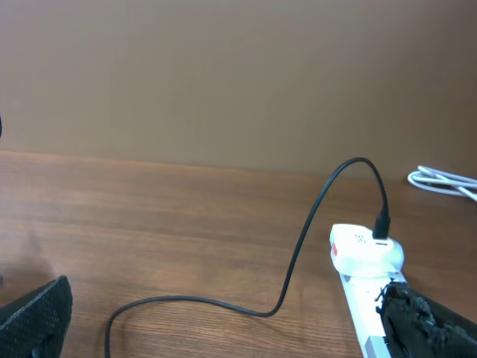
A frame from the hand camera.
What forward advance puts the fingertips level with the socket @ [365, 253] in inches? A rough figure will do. 8
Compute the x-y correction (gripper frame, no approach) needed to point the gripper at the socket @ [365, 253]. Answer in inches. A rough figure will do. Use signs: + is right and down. 6, 5
